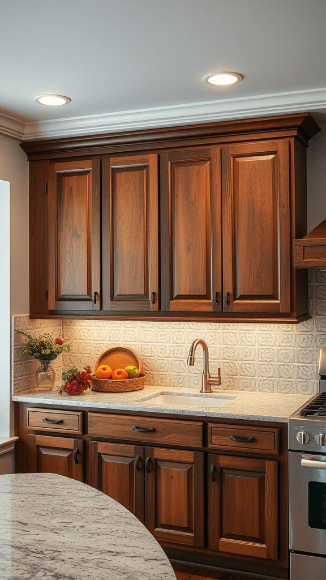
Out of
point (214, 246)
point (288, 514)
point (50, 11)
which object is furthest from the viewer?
point (214, 246)

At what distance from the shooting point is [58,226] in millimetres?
3801

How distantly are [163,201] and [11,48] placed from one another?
1.31 m

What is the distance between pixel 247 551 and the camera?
118 inches

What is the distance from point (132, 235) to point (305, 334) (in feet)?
4.10

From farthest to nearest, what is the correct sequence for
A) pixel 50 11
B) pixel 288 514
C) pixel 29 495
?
pixel 288 514
pixel 50 11
pixel 29 495

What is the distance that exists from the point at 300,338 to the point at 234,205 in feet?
3.07

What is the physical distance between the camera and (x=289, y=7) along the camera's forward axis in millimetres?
2145

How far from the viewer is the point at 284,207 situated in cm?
318

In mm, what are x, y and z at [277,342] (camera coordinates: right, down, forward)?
(726, 332, 3557)

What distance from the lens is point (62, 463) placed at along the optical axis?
3.51 meters

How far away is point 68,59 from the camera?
8.61 ft

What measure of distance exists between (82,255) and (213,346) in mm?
1054

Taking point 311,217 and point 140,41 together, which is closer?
point 140,41

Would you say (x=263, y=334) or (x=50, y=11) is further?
(x=263, y=334)

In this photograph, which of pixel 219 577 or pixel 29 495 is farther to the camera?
pixel 219 577

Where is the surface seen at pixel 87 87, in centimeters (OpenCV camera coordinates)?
(-40, -108, 299)

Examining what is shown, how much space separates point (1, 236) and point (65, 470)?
5.17 ft

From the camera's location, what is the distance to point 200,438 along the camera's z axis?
3.11 m

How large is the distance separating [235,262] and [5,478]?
1864 mm

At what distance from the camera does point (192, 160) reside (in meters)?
3.42

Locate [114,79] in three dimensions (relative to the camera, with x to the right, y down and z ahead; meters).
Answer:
(-0.25, -1.08, 2.88)

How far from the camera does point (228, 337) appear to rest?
12.1ft
